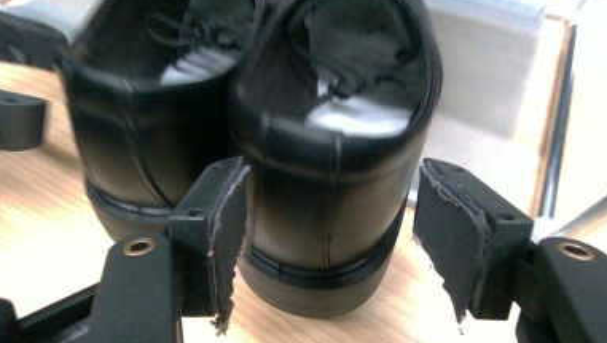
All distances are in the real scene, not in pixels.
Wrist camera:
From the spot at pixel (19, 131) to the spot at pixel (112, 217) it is 5.2 cm.
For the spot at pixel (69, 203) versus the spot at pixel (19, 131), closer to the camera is the spot at pixel (19, 131).
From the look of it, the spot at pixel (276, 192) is 9.6 cm from the camera.
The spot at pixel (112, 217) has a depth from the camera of 16.1 cm.
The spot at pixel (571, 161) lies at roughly 23.1 cm from the camera.
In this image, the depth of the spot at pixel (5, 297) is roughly 17.4 cm.
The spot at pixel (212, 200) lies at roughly 7.7 cm from the camera.
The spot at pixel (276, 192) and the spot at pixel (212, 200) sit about 2.3 cm from each other.
